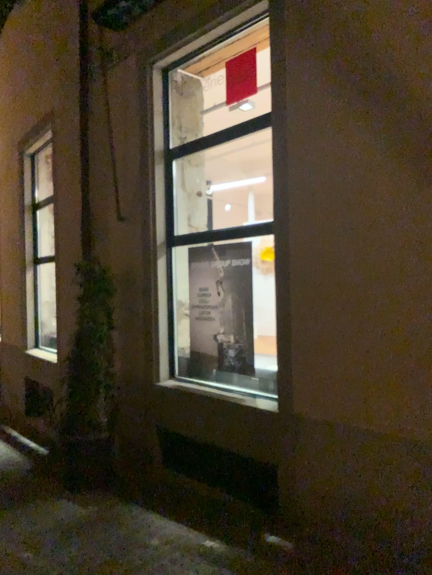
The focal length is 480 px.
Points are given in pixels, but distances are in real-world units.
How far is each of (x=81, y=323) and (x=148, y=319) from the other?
644 mm

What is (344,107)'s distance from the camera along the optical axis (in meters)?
3.06

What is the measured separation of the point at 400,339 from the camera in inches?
110

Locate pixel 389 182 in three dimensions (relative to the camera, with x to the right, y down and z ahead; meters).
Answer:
(1.02, -0.58, 2.83)

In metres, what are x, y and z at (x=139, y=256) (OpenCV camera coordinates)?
(-0.76, -0.25, 4.88)

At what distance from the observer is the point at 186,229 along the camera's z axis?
475cm

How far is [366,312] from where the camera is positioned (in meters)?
2.95

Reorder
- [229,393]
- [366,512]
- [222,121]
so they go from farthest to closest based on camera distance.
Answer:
[222,121] → [229,393] → [366,512]

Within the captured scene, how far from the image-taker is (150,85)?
15.5ft

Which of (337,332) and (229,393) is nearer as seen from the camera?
(337,332)

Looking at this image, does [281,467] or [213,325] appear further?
[213,325]

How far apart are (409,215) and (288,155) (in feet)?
3.28

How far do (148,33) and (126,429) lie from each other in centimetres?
388

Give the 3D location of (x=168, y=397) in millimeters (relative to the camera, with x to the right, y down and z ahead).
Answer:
(-428, 1078, 4473)

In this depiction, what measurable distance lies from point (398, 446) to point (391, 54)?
2297mm

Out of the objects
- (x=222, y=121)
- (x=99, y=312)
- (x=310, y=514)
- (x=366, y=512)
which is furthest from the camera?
(x=99, y=312)

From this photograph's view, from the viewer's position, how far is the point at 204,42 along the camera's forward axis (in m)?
4.13

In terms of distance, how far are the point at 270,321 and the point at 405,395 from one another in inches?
49.2

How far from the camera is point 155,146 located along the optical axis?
4707mm

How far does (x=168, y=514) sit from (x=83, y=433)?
1.26m

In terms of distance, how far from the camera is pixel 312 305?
10.7ft

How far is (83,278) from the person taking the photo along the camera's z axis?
15.4ft
